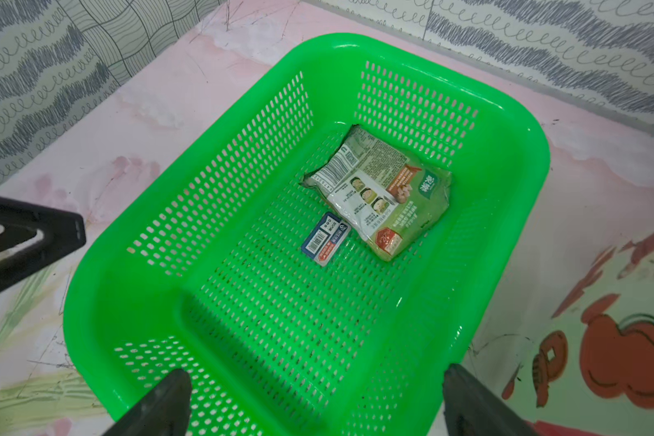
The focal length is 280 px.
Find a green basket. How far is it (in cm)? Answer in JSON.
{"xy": [315, 352], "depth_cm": 26.5}
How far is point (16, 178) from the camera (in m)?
0.38
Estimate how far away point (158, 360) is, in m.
0.22
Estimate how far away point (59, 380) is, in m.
0.27
